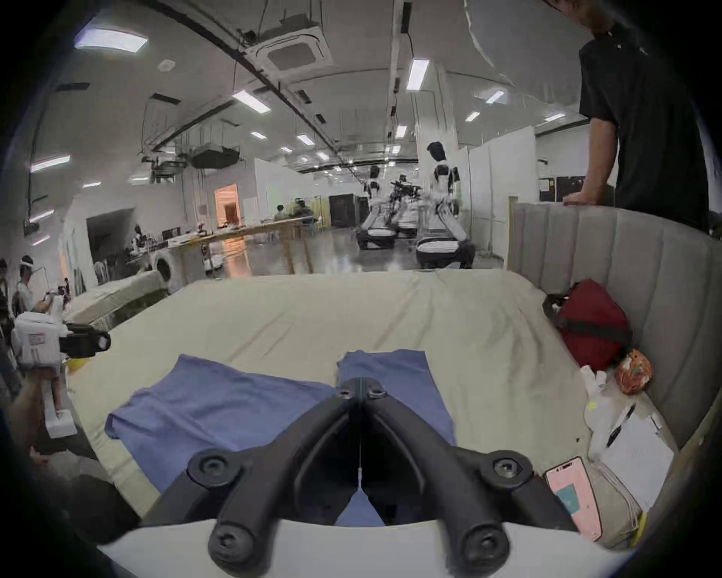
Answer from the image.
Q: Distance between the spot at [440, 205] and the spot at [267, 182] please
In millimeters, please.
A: 6662 millimeters
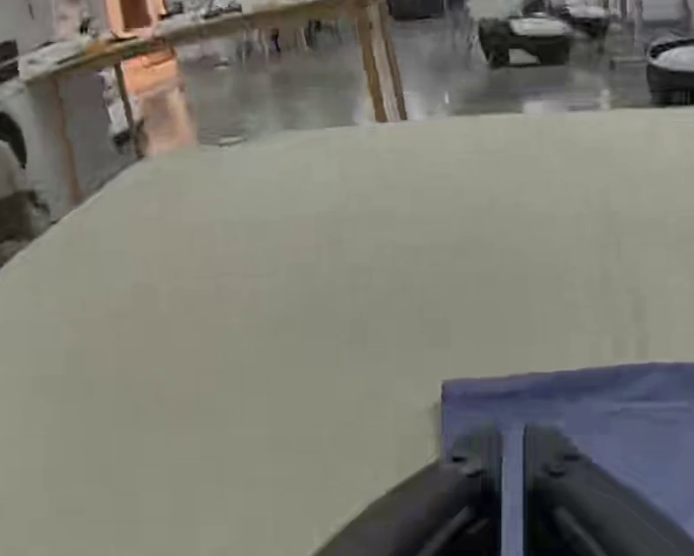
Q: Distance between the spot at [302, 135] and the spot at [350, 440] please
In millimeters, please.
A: 851 millimeters
